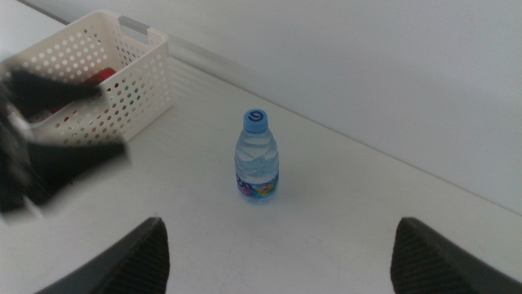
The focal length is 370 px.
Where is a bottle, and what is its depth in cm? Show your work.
Location: (257, 157)
Endpoints: (234, 155), (278, 155)
Apparent span = 278 - 234 = 44 px
Real span: about 6.2 cm
Depth = focal length * real span / apparent span = 370 * 6.2 / 44 = 52.1 cm
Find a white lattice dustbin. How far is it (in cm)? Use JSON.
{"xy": [122, 90], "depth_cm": 58.5}
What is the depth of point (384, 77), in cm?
56.6
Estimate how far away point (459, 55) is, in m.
0.48
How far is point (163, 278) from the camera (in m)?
0.11
